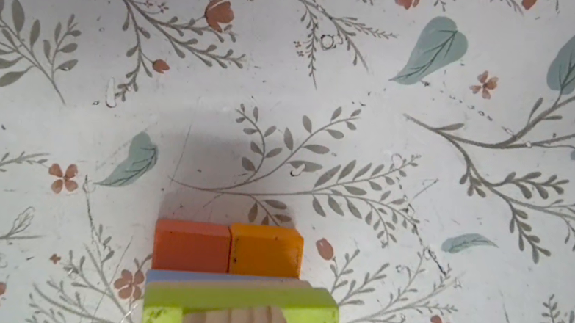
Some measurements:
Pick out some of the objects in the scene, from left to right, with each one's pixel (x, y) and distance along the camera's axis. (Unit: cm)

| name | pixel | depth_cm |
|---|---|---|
| orange block | [180, 245] | 19.1 |
| orange block | [256, 250] | 19.4 |

